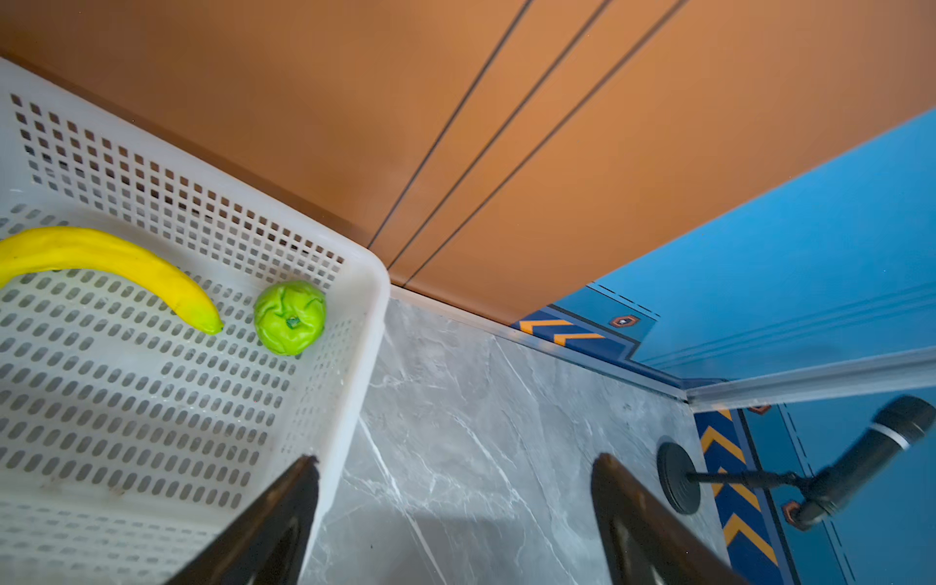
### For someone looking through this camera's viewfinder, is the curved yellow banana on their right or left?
left

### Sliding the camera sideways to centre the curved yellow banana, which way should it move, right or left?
left

